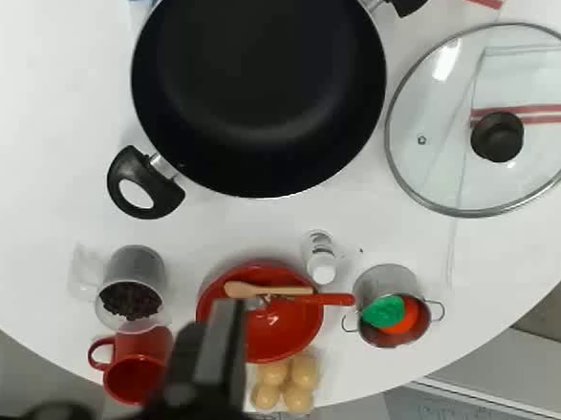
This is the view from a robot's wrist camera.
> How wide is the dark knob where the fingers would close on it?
~5.9 cm
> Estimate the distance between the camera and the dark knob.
~79.9 cm
